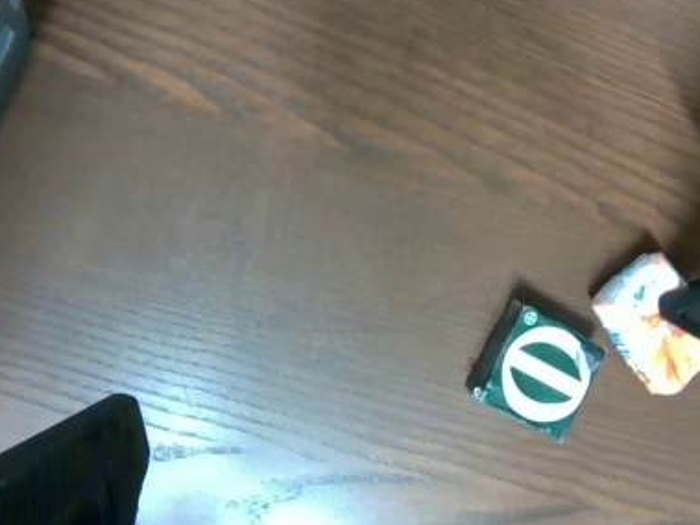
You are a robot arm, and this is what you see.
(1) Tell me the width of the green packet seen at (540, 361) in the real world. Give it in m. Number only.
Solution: 0.066
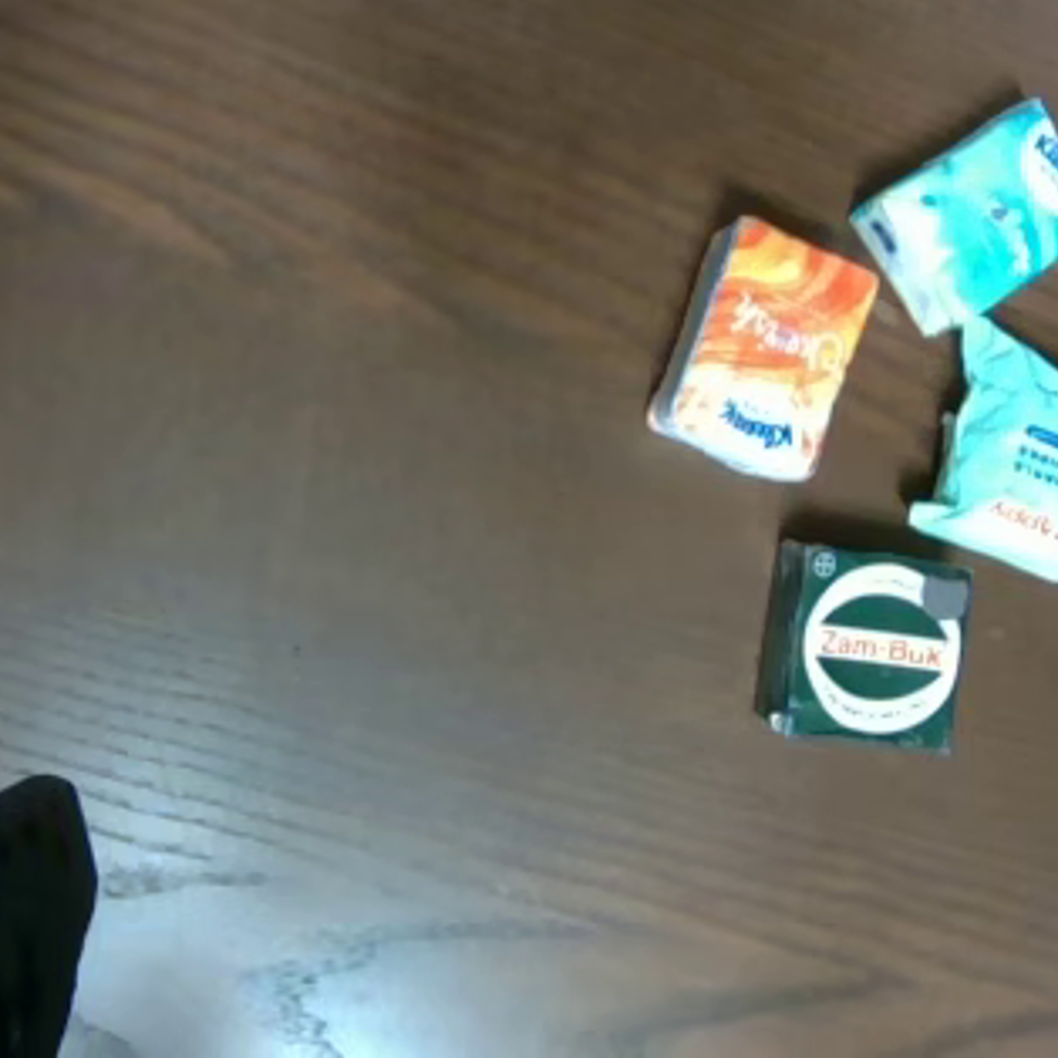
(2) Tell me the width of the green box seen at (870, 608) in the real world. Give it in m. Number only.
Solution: 0.066
